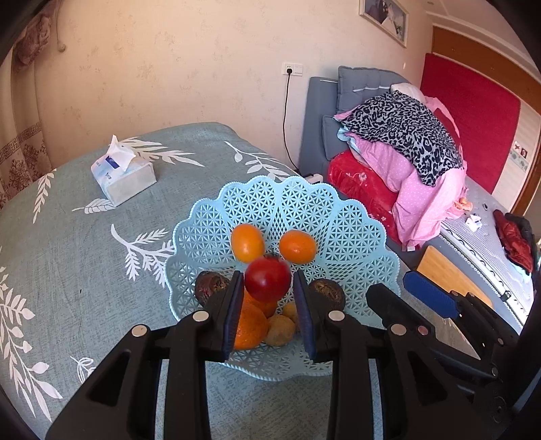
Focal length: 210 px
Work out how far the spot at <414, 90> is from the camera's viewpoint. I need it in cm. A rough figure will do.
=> 133 cm
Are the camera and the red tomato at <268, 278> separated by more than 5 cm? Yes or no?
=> yes
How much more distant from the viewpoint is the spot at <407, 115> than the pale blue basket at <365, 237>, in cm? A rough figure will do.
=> 79 cm
